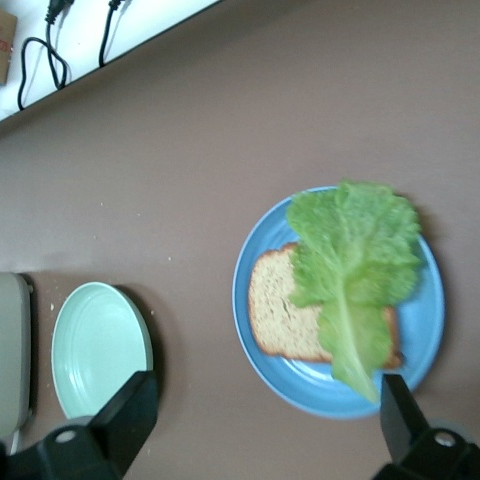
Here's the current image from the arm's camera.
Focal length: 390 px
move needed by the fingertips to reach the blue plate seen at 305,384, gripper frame 0.8 in right, 3.4 in down and 6.7 in forward
